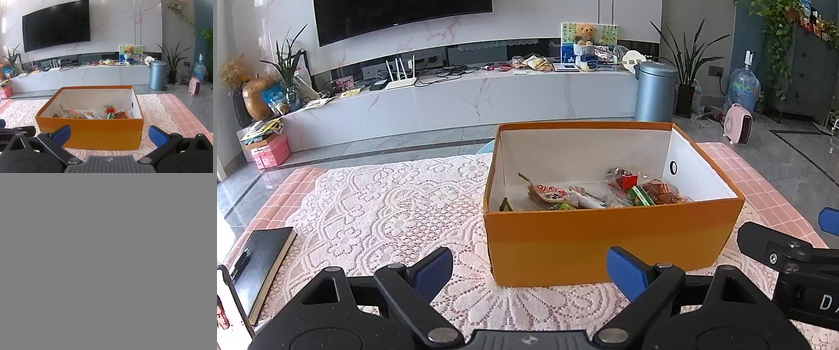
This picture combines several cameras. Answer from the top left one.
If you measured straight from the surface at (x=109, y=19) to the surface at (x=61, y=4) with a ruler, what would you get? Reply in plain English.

Taking depth into account, the surface at (x=109, y=19) and the surface at (x=61, y=4) are 0.82 m apart.

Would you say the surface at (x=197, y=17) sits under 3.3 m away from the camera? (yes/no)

yes

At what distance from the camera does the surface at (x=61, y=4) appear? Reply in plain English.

The depth of the surface at (x=61, y=4) is 1.49 m.

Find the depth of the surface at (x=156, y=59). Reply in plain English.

The distance between the camera and the surface at (x=156, y=59) comes out to 1.86 m.

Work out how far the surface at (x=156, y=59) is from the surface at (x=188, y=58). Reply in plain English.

The distance of the surface at (x=156, y=59) from the surface at (x=188, y=58) is about 0.80 m.

